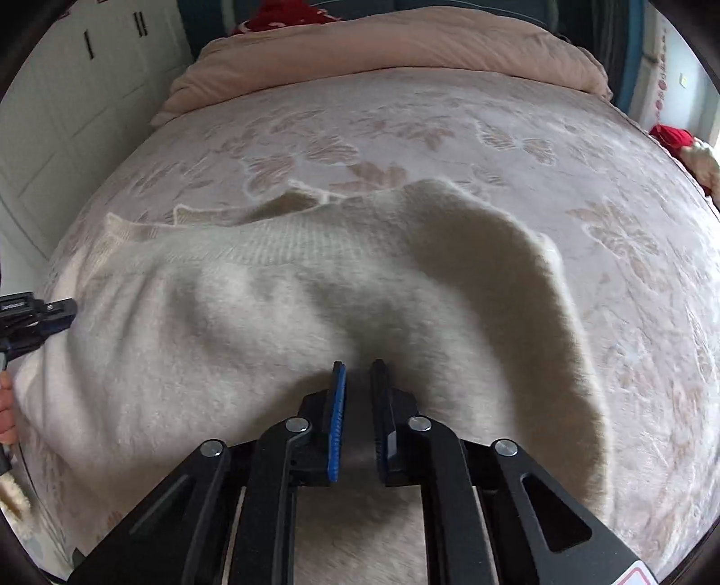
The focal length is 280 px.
From the lens, the spot at (248, 257) is about 17.0 cm away.
The direct distance between the spot at (484, 173) and the spot at (326, 326) works out to 24.7 cm.
The distance of the spot at (248, 257) from the spot at (591, 343) is about 24.2 cm.
Taking depth into account, the spot at (296, 80) and the spot at (520, 519) are 91.5 cm apart.
Looking at the spot at (484, 173) and the spot at (296, 80), what sits nearer the lens is the spot at (484, 173).
Relative to the camera, the spot at (520, 519) sits at a depth of 4.1 cm.
The depth of the spot at (370, 267) is 15.3 cm.
